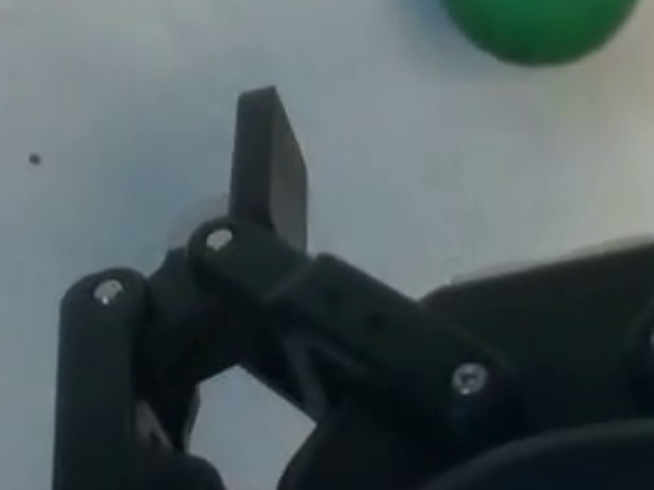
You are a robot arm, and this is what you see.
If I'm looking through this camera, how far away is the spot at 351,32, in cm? 31.6
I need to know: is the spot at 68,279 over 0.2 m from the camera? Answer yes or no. yes
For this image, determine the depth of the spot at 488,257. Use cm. 34.8
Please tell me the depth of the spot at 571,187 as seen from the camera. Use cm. 33.7
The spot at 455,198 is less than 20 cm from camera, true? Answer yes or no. no
